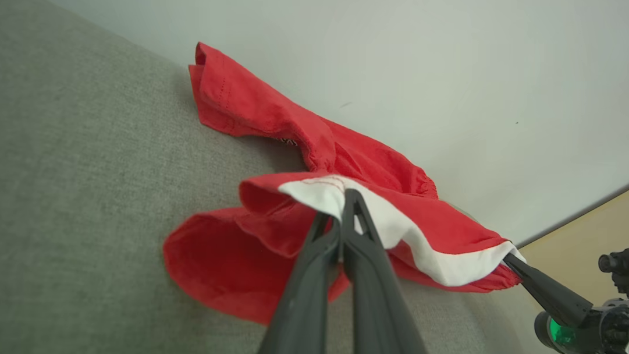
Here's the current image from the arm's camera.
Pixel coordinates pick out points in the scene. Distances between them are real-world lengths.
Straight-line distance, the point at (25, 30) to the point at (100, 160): 3.5 inches.
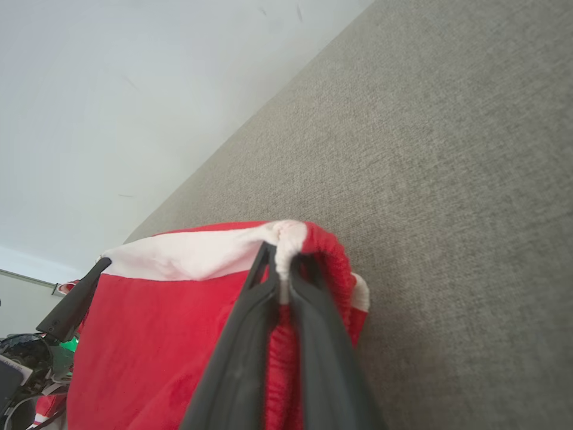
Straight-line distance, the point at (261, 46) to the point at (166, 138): 9.9 inches.
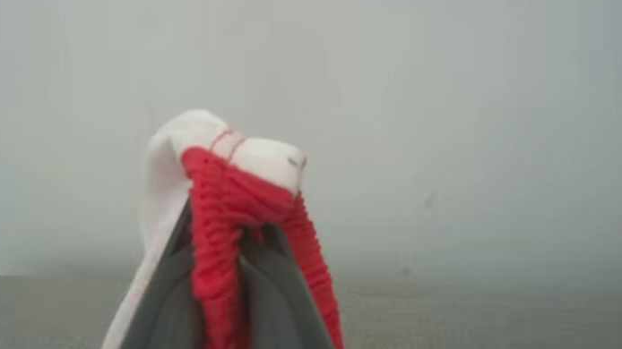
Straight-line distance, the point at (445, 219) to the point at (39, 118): 18.0 inches.
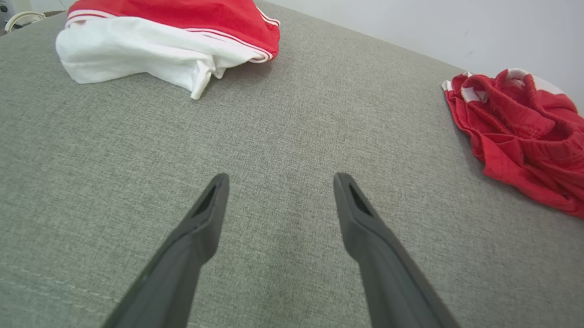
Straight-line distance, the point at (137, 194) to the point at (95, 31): 4.4 inches.
